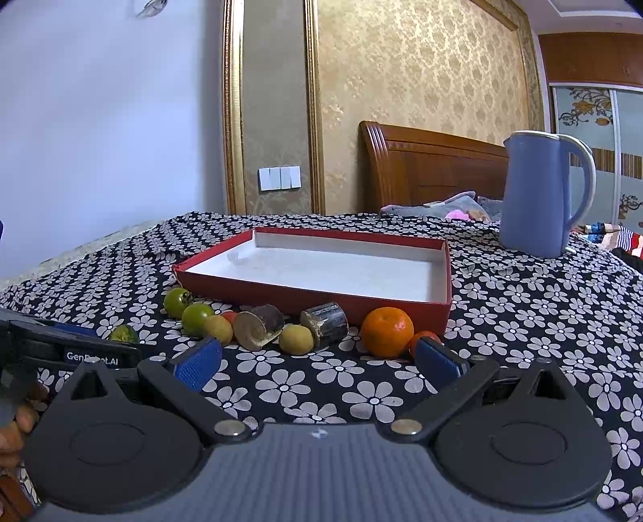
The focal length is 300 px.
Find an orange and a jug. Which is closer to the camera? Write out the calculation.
Orange: pixel (387, 329), depth ≈ 22.7 cm
Jug: pixel (537, 221), depth ≈ 43.3 cm
Compare the depths: 22.7 < 43.3
Answer: orange
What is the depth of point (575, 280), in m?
0.311
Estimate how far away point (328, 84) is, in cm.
118.2
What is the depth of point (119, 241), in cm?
66.6
